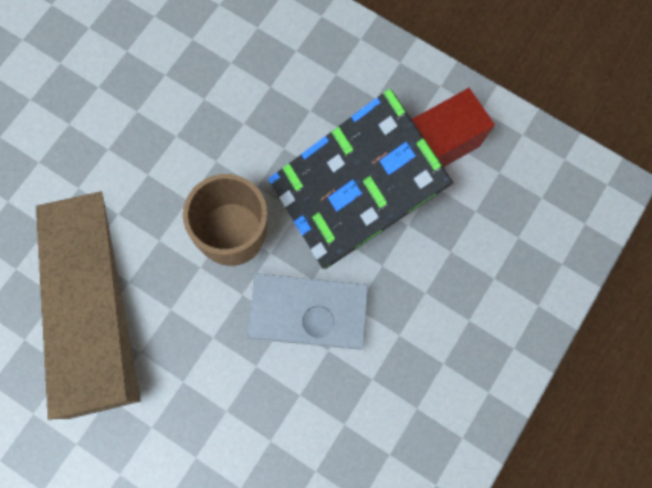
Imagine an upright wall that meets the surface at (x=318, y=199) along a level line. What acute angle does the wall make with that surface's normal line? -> 26°
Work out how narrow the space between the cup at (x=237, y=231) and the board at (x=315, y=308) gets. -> 0.6 inches
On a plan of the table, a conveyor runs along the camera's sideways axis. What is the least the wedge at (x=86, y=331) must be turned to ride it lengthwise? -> 76°
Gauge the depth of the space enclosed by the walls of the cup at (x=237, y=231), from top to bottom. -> 2.7 inches
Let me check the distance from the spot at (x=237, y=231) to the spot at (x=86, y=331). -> 6.7 inches
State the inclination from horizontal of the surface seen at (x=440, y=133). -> 0°
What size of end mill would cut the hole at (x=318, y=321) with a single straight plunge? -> 1.2 inches
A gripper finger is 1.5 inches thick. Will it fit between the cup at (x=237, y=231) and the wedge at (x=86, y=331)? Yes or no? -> Yes
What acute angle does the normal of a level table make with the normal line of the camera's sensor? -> 14°
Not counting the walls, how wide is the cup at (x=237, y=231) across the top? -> 2.6 inches
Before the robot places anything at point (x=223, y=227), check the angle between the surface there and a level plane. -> 0°
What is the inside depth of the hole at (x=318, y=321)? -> 0.4 inches
